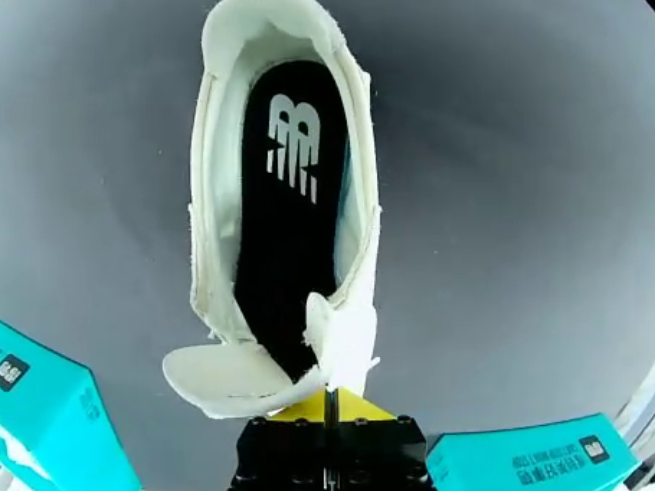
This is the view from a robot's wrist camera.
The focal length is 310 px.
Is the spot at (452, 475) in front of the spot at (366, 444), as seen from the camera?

no

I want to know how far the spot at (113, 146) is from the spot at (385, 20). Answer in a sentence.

The distance from the spot at (113, 146) to the spot at (385, 20) is 8.9 inches.

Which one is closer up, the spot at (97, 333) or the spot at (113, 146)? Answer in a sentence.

The spot at (97, 333) and the spot at (113, 146) differ in depth, and the closer of them is the spot at (113, 146).

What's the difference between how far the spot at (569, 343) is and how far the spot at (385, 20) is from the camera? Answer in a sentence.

The depth offset of the spot at (569, 343) relative to the spot at (385, 20) is 3.2 inches.

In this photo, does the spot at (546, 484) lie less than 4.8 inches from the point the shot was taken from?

no

